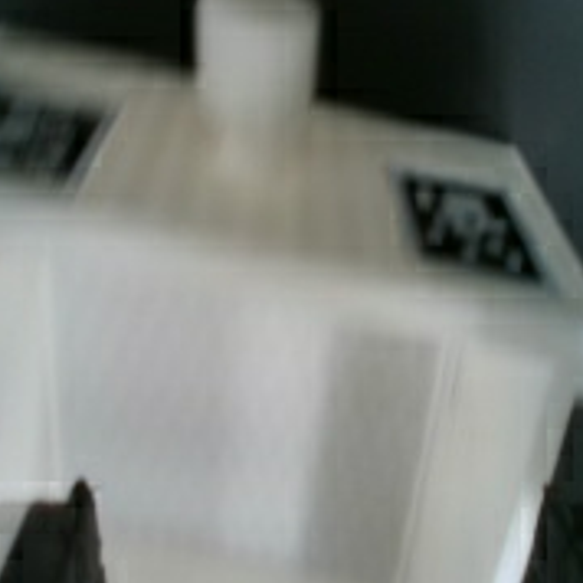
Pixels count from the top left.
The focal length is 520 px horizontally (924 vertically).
Need to know the nearer one: the spot at pixel (x=558, y=178) or the spot at pixel (x=332, y=437).

spot at pixel (x=558, y=178)

I want to know how far the spot at pixel (x=335, y=574) is from the camera. [inches]

6

From where the camera is, is the spot at pixel (x=564, y=4) the more distant one compared to the spot at pixel (x=158, y=479)? True or false?

false

depth of the spot at pixel (x=411, y=401)
[inches]

5

How far away does the spot at pixel (x=18, y=329) sit from the point where this was shot? [inches]

5

